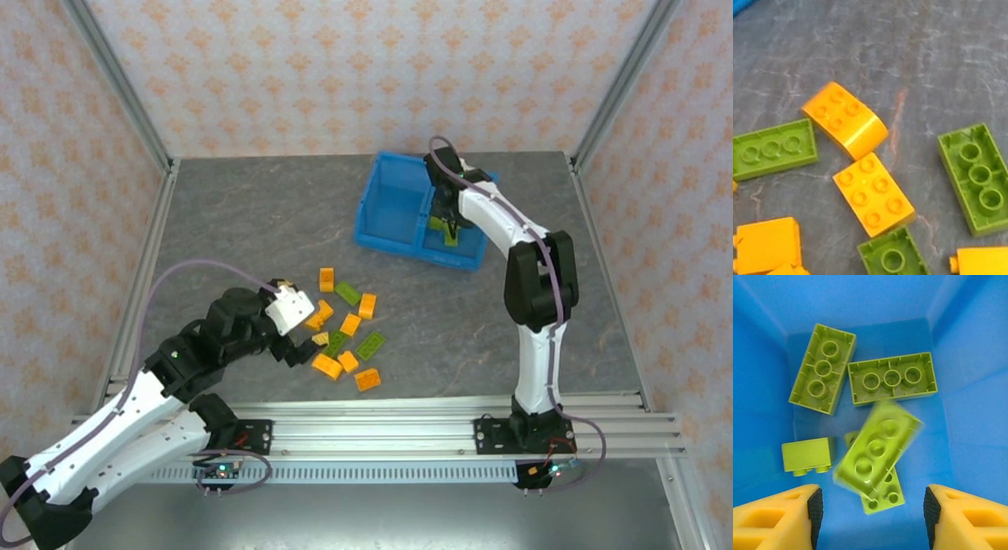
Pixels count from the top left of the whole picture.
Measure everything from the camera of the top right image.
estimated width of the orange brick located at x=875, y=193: 3 cm.
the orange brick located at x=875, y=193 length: 5 cm.
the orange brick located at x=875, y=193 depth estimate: 28 cm.
